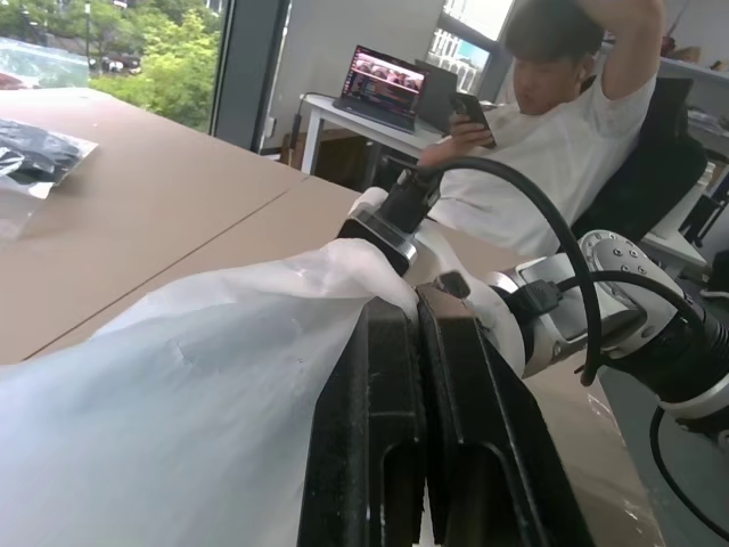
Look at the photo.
Prompt: Distance, the point at column 583, row 138 to the seated person @ column 570, row 127?
Response: 1.4 in

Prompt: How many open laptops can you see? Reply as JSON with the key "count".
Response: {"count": 1}

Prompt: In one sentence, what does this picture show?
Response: It shows a robot gripper and a second robot arm at a white plastic sheet or bag on a brown table, with a person using a phone in the background.

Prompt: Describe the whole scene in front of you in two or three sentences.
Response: My black gripper jaws are over a brown tabletop, next to a large sheet or bag of translucent white plastic. Another robot arm with black cables reaches in from the right, its end also at the white plastic. Behind the table, a person in a white top leans back looking at a phone, near an open laptop on a white desk and windows with greenery outside.

Prompt: In this picture, how far from the camera is the seated person @ column 570, row 127?
Response: 34.9 in

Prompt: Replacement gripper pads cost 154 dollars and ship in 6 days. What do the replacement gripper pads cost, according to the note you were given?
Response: 154 dollars

